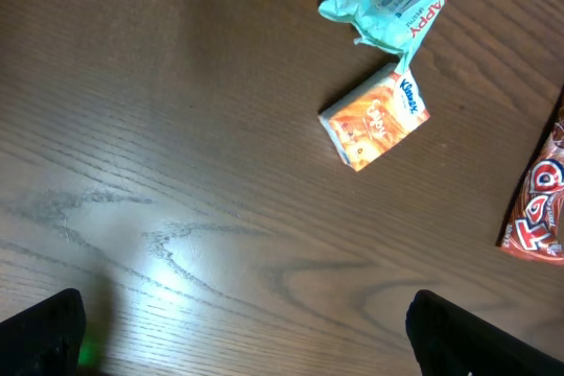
[request] Cropping slivers off the image's upper edge, which object is lost sooner, the red-orange foil packet at <529, 243> or the orange-and-white packet at <380, 111>?
[reply] The orange-and-white packet
[request] Pushing it toward the image centre, which direction does the orange-and-white packet at <380, 111> go: right or left?
[reply] Left
[request] After the wrist spins the camera half a turn around its viewing axis, where would the orange-and-white packet at <380, 111> be relative to the red-orange foil packet at <529, 243>: right or left?
[reply] Right
[request] To move the red-orange foil packet at <529, 243> farther from the frame's centre, would a right or left pan of the camera help?
[reply] Left
